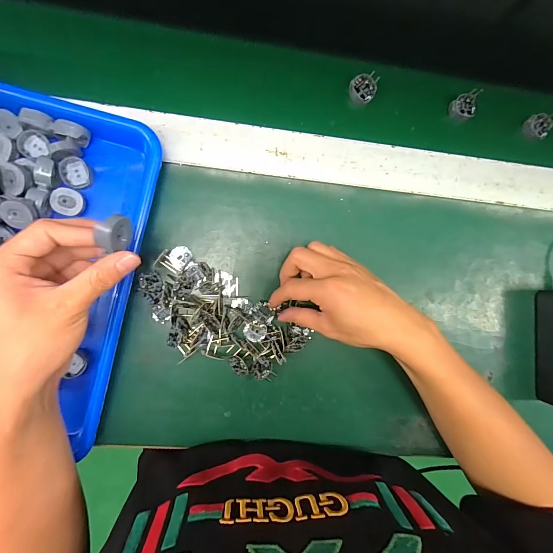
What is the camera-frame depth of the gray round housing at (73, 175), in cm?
31.2
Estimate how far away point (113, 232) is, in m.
0.225
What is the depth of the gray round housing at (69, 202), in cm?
30.9
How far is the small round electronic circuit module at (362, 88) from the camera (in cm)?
35.0
